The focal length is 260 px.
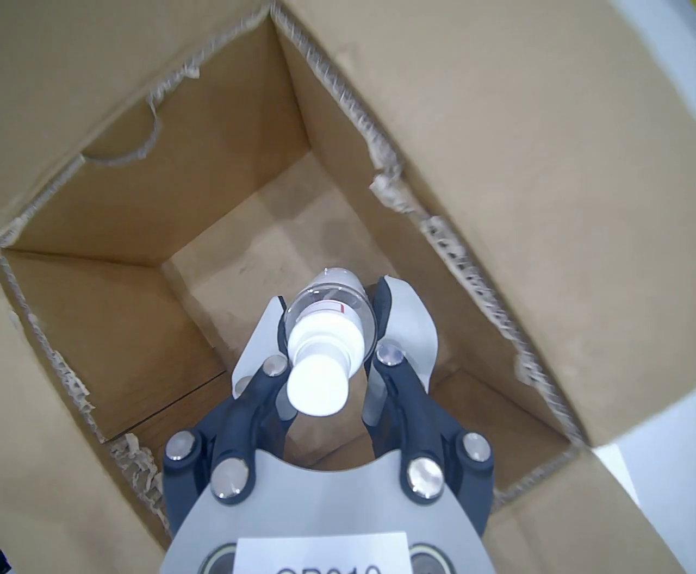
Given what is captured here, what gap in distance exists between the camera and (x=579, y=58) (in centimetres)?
10.6

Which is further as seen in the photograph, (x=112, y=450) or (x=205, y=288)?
(x=205, y=288)

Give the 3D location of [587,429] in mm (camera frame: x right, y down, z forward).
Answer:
(121, 69, 122)

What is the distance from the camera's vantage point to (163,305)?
0.267 meters

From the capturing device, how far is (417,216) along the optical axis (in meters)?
0.139

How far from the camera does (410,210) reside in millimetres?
140

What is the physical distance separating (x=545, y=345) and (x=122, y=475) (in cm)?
24.1

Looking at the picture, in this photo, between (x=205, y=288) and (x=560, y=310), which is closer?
(x=560, y=310)

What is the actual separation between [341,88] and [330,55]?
17 mm

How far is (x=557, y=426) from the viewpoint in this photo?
0.451ft

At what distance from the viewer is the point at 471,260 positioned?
4.94 inches

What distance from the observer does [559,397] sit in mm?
126

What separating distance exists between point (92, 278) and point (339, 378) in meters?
0.246

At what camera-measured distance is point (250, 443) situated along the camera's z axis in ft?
0.230

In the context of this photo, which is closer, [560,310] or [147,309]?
[560,310]

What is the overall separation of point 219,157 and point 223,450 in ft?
0.702

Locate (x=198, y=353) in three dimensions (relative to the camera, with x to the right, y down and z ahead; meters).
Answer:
(-0.149, 0.067, 0.271)
